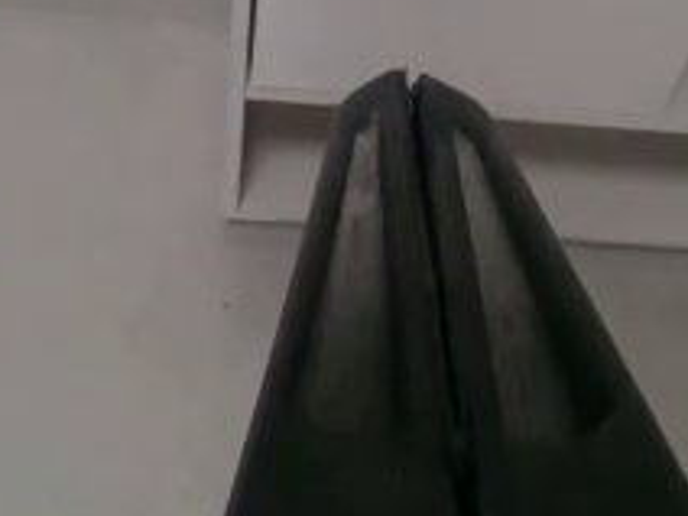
Question: what is distance of the spot at (206, 283) to the camera
In mm, please. Roughly is fine. Don't use digits.
Answer: six hundred eighty-five millimetres

Question: what is distance of the spot at (209, 163) to the camera
In mm, please. Roughly is fine. Don't use digits.
Answer: seven hundred twenty-seven millimetres

Question: what is distance of the spot at (384, 17) to the camera
In mm, please. Roughly is fine. Don't use digits.
Answer: five hundred forty-two millimetres

Question: what is distance of the spot at (79, 381) to the camera
In mm, please. Roughly is fine. Don't use digits.
Answer: six hundred forty-one millimetres

Question: what is distance of the spot at (254, 287) to the camera
In mm, please. Roughly is fine. Don't use digits.
Answer: six hundred eighty-nine millimetres

Question: what is distance of the spot at (267, 34) to the camera
In mm, please. Roughly is fine. Don't use digits.
Answer: five hundred forty-seven millimetres

